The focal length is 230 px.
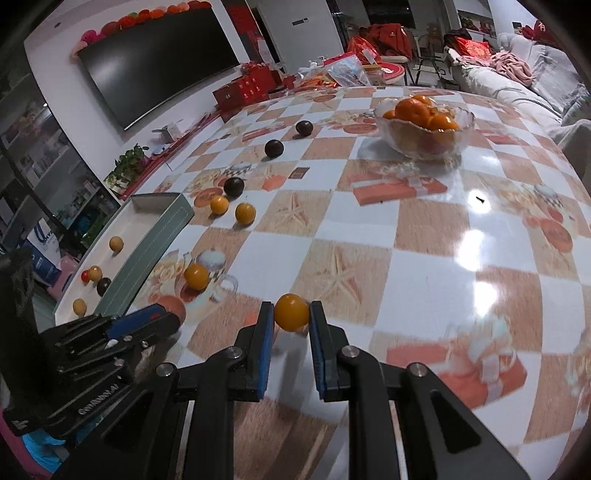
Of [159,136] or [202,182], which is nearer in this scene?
[202,182]

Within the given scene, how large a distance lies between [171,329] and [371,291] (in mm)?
153

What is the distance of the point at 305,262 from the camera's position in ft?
0.575

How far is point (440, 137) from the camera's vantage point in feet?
0.522

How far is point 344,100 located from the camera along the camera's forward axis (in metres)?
0.380

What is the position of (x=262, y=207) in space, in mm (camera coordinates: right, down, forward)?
(-29, -48, 237)

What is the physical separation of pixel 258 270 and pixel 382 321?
0.105 metres

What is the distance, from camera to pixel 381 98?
13.61 inches

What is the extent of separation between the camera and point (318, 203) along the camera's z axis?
21.2 cm

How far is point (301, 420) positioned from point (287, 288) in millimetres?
93

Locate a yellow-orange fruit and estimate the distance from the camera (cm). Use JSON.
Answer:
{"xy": [291, 312], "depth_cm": 11.6}

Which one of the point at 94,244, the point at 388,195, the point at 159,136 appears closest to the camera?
the point at 388,195

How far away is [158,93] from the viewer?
1.498 m

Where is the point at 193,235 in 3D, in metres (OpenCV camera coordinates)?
(-0.114, -0.020, 0.252)

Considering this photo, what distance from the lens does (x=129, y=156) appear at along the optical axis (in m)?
1.472

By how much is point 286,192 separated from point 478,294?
20.6 centimetres

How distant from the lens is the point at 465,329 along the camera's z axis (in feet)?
0.337

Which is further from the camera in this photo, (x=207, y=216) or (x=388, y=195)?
(x=207, y=216)
